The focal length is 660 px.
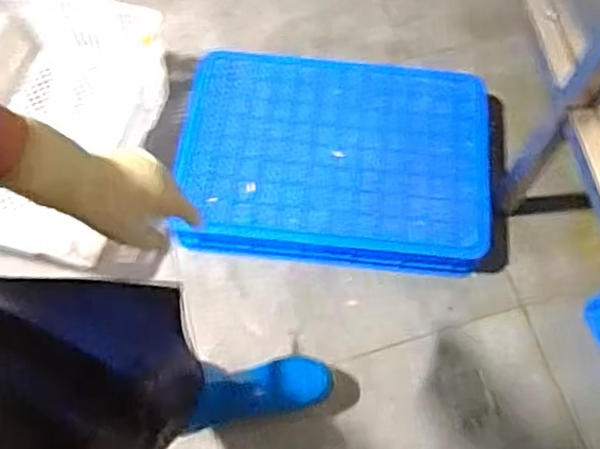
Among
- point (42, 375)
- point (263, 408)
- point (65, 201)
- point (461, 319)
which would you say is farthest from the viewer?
point (461, 319)

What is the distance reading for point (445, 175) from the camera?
4.009ft

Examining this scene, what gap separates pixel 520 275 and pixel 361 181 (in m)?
0.350

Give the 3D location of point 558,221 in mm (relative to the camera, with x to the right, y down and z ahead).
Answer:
(503, -6, 1263)

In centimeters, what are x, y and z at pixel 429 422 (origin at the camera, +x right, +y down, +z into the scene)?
(22.0, 33.3, 114.0)

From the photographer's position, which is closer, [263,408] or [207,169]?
[263,408]

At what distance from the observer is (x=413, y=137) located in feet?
4.097

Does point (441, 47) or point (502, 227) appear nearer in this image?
point (502, 227)

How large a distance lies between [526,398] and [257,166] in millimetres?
632

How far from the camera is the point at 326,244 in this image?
1198mm

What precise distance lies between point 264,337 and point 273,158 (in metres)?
0.326

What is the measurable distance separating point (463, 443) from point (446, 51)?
822 millimetres

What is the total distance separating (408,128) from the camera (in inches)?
49.51

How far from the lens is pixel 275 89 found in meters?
1.278

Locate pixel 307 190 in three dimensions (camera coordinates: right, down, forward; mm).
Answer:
(14, -63, 1201)

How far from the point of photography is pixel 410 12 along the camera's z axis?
1.466 metres

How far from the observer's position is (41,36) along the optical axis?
129.5 cm

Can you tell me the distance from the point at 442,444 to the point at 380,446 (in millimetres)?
105

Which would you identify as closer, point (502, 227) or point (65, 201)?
point (65, 201)

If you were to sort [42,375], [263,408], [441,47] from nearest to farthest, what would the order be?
[42,375] → [263,408] → [441,47]

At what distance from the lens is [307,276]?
122.9cm

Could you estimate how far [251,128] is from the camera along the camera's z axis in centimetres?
124.5

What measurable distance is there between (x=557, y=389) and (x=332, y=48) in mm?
830
